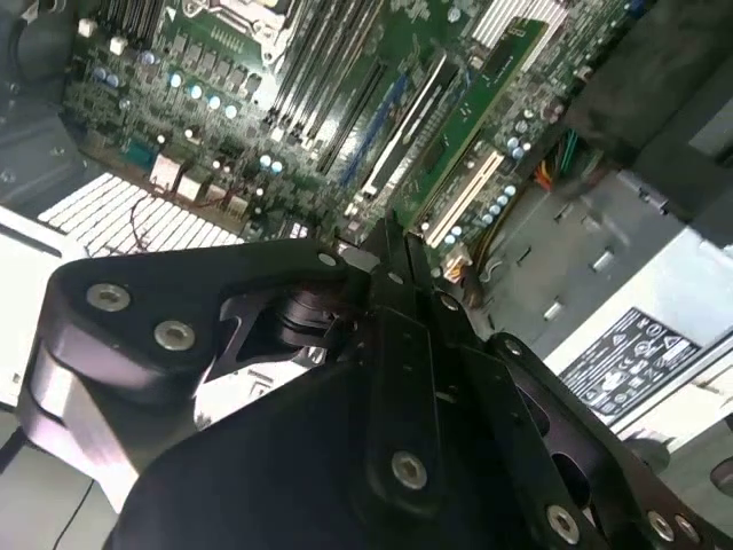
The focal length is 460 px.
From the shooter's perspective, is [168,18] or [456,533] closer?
[456,533]

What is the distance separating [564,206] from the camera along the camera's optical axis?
0.293m

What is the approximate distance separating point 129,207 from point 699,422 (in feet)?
1.916

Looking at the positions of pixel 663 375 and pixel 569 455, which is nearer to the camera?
pixel 569 455

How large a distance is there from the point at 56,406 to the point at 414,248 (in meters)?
0.110

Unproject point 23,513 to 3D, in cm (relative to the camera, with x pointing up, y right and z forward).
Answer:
(-78.5, -110.5, 145.5)

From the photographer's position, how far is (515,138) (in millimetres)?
320

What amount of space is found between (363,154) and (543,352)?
186mm

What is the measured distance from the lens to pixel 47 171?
26.9 cm

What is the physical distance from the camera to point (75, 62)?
31.2 cm

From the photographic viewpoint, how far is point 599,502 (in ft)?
0.305

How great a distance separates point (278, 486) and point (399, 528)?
0.017 meters

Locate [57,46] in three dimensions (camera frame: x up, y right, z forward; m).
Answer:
(0.146, -0.200, 0.292)

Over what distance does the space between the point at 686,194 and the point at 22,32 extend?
359 mm

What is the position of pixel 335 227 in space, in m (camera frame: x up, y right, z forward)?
(0.036, -0.024, 0.368)

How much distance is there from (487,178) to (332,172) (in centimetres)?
11.5

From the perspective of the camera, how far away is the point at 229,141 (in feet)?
1.099

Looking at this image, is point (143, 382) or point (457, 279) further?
point (457, 279)

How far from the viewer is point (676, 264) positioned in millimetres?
211

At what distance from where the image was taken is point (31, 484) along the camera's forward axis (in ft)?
4.833

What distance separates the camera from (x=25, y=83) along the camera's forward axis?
27.4cm

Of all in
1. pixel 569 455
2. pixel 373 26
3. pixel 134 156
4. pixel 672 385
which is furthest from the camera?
pixel 134 156

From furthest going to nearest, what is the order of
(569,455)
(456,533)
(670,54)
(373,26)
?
1. (373,26)
2. (670,54)
3. (569,455)
4. (456,533)
